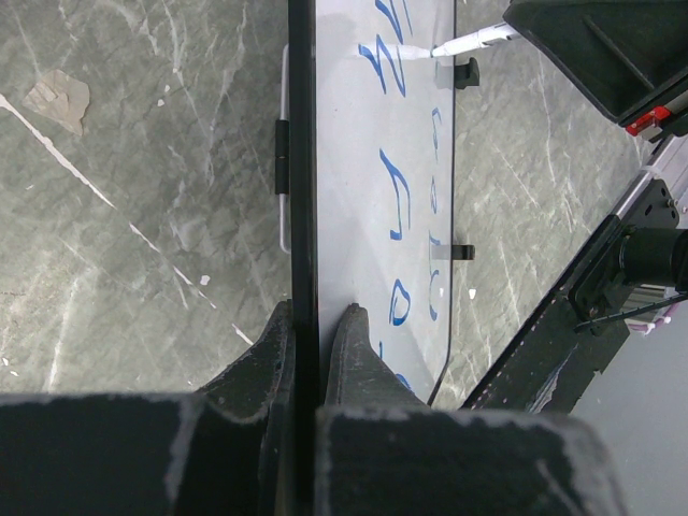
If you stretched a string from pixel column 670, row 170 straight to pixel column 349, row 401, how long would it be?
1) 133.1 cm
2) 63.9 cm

2) 63.9 cm

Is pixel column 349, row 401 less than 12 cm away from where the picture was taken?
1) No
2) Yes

2) Yes

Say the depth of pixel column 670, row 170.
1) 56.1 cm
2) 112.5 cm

1) 56.1 cm

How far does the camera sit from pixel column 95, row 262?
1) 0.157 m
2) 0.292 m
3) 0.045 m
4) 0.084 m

2) 0.292 m

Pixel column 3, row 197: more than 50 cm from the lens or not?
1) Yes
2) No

2) No

